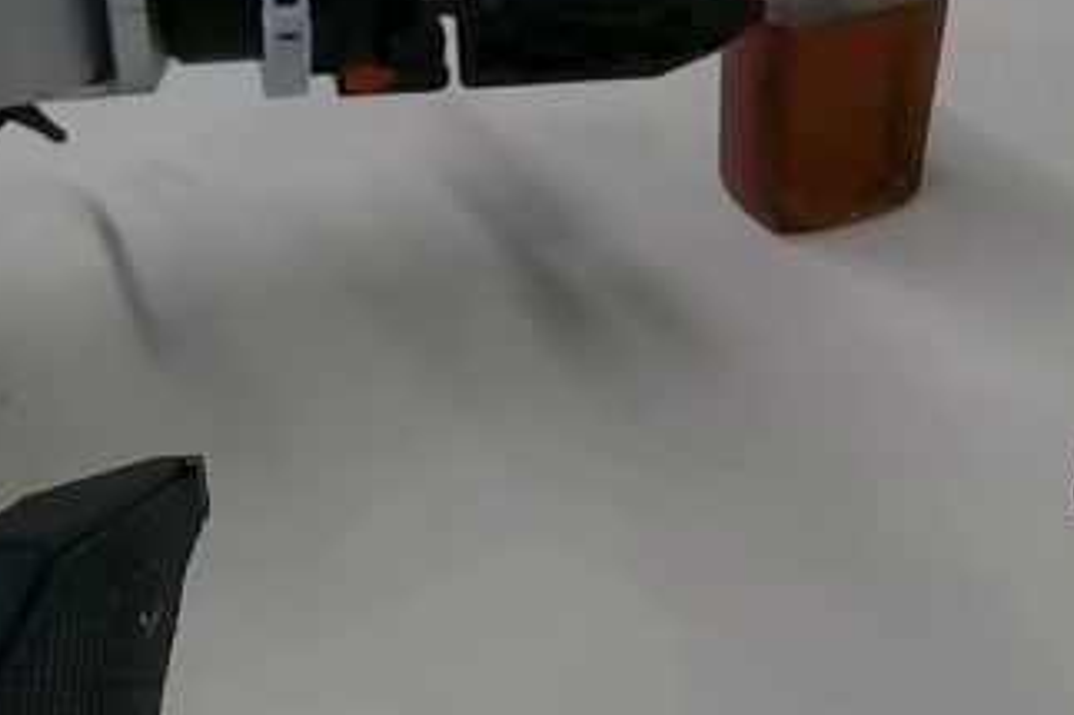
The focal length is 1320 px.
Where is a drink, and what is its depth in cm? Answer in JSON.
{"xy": [822, 98], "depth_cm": 35.9}
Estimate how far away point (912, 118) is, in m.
0.38
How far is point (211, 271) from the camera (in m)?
0.40
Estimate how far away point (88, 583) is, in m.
0.08
